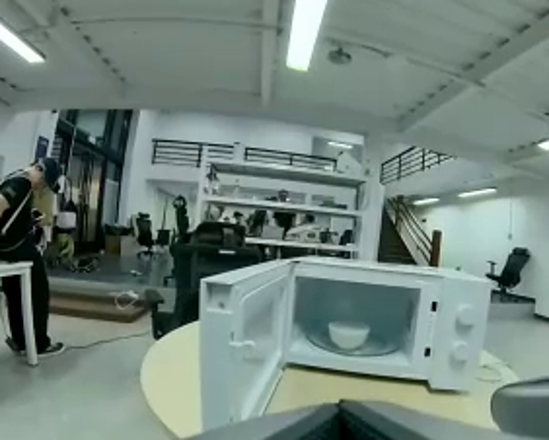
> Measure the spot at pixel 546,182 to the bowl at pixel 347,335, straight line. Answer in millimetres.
5714
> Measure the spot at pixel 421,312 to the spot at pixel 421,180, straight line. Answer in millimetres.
5483
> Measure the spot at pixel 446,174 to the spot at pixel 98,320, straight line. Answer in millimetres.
6071
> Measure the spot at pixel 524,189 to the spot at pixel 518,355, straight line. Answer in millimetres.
3571
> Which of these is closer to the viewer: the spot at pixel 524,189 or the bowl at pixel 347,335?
bowl at pixel 347,335
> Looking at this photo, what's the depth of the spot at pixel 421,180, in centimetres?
531.0
